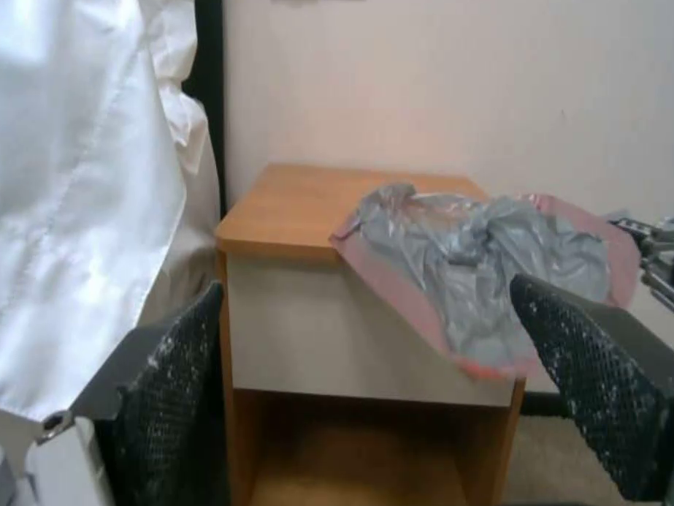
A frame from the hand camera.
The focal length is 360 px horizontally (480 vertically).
For this image, determine the depth of the spot at pixel 588,131.
Approx. 70.6 centimeters
Depth reading at the spot at pixel 211,230?
Approx. 55.5 centimeters
Find the table. Give the pixel, then the depth in centimeters.
295,210, 49.1 centimeters
